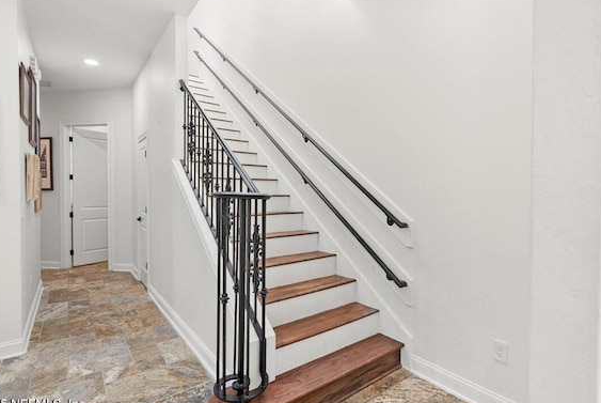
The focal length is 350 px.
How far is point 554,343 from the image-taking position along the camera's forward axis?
75cm

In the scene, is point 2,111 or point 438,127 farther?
point 2,111

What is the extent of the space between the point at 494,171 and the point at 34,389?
3069 millimetres

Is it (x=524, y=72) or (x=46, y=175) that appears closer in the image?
(x=524, y=72)

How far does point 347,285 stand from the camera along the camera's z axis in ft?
8.99

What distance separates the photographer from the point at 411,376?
91.0 inches

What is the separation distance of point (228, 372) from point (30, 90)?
3309 millimetres

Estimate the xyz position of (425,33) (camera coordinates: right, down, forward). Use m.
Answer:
(0.81, -1.09, 2.21)

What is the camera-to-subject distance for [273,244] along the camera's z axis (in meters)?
2.91

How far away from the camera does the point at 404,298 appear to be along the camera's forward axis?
2422 mm

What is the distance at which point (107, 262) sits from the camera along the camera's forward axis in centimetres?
622

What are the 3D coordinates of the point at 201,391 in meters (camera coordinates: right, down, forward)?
(-0.61, 1.18, 2.18)

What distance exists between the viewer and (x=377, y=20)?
2.56 meters

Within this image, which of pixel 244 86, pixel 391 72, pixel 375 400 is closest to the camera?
pixel 375 400

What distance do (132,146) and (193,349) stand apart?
149 inches

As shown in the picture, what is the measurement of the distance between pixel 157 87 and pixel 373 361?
11.4ft

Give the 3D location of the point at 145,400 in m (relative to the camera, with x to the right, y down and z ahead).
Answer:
(-0.92, 1.18, 2.10)

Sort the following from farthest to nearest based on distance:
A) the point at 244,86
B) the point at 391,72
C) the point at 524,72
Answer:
the point at 244,86 > the point at 391,72 > the point at 524,72

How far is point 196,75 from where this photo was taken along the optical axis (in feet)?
19.5

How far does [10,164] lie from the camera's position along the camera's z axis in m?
2.67

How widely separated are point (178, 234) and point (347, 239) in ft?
4.96

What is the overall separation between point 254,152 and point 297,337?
248 cm
